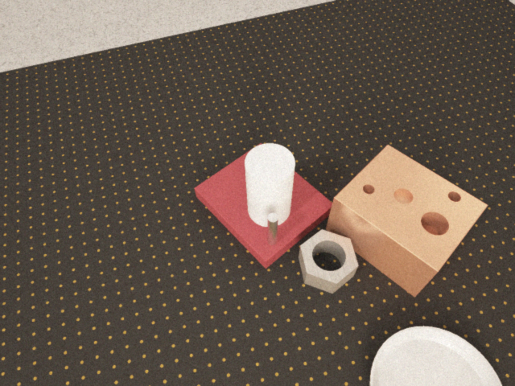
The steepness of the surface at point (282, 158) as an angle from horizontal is 0°.
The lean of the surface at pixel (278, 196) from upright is 0°.
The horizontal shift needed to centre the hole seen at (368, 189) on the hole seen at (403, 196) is 2.5cm.
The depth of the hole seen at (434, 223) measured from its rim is 1.8cm.
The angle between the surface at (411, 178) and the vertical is 90°.
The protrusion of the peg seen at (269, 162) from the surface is 6.0cm.
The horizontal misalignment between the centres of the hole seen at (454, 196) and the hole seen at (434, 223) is 3.0cm.
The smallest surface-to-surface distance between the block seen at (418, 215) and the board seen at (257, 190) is 0.6cm.
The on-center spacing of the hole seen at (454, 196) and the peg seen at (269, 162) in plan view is 13.5cm.
